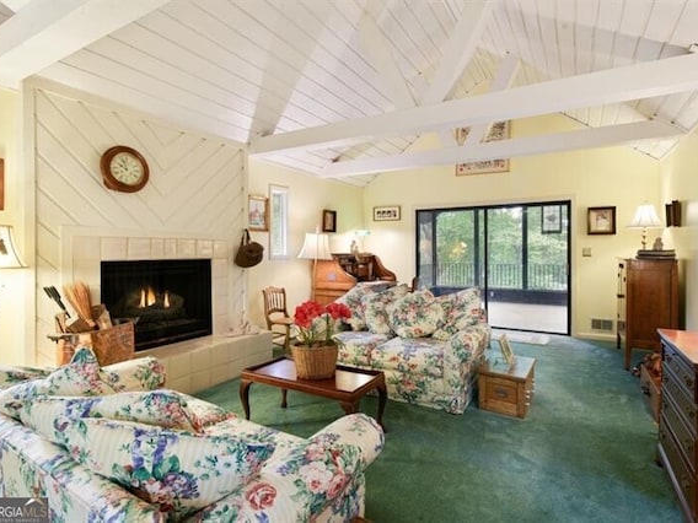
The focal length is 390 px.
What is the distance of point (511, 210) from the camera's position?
6007 mm

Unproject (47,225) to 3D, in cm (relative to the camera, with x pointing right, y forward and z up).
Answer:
(-230, 305, 28)

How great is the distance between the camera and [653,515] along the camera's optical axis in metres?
1.81

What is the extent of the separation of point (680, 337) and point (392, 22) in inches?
145

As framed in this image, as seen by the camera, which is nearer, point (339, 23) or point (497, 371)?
point (497, 371)

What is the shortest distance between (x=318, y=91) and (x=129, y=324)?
10.1ft

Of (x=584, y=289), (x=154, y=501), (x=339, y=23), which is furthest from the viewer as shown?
(x=584, y=289)

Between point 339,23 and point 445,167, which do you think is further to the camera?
point 445,167

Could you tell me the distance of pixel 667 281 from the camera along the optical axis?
375 centimetres

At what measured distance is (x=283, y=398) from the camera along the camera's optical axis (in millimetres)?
3228

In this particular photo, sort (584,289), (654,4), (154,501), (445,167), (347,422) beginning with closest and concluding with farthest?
(154,501) → (347,422) → (654,4) → (584,289) → (445,167)

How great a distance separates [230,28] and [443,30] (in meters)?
2.35

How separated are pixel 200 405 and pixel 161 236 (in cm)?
219

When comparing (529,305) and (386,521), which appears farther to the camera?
(529,305)

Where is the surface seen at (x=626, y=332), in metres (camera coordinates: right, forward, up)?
(3.00, 4.04, -0.76)

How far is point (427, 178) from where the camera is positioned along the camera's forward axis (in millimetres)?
6646

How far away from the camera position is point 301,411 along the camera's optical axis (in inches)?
122

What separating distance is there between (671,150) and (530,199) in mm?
1767

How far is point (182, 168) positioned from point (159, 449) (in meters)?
3.53

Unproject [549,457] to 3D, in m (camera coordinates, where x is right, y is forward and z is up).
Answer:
(1.25, 2.34, -1.21)

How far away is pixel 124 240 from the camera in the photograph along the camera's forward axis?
11.6 ft

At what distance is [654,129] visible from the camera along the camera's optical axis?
3761mm

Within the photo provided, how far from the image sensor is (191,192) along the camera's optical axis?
161 inches
